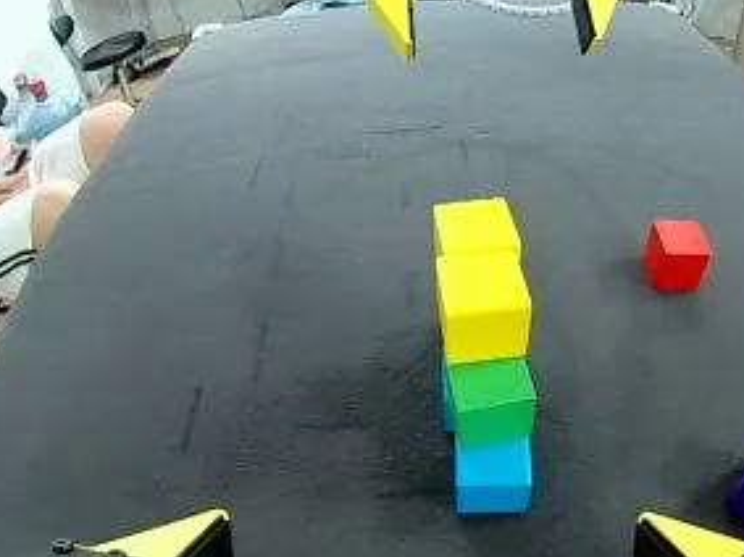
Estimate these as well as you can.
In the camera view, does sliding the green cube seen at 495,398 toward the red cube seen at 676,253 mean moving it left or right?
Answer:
right
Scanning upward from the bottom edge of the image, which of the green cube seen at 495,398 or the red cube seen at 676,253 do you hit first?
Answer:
the green cube
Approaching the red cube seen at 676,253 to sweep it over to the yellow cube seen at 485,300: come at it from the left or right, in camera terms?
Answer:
right
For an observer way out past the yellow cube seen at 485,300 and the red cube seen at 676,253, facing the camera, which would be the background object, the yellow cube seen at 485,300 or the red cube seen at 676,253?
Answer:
the yellow cube
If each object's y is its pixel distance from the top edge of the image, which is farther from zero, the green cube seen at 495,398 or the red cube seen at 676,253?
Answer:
the green cube
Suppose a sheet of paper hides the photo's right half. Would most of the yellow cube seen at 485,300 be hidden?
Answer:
yes
